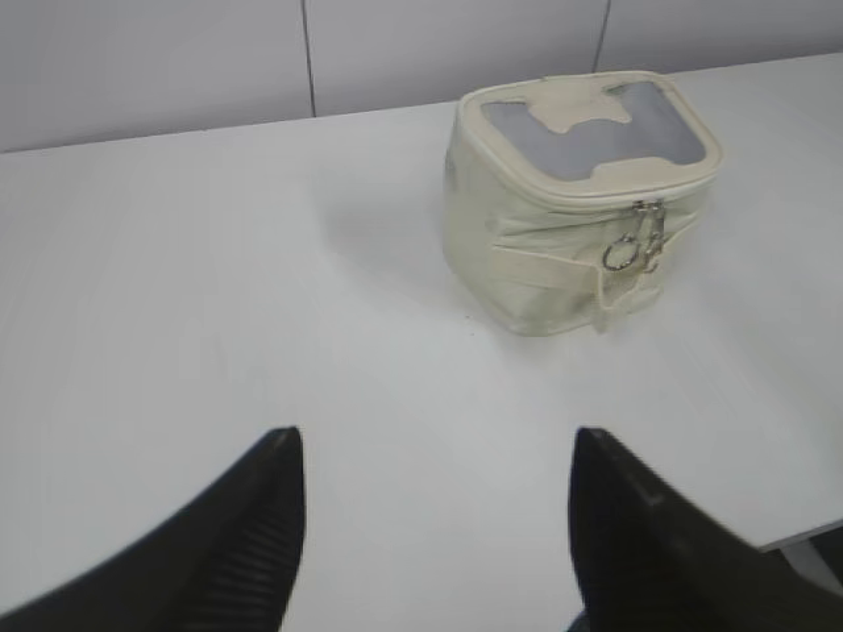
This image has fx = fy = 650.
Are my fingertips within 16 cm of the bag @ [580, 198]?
No

